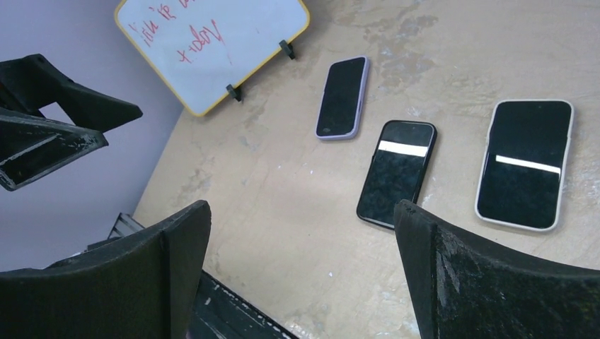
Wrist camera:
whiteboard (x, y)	x=212, y=42
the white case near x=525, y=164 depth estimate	33.3 cm.
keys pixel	Not in frame.
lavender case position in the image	x=342, y=97
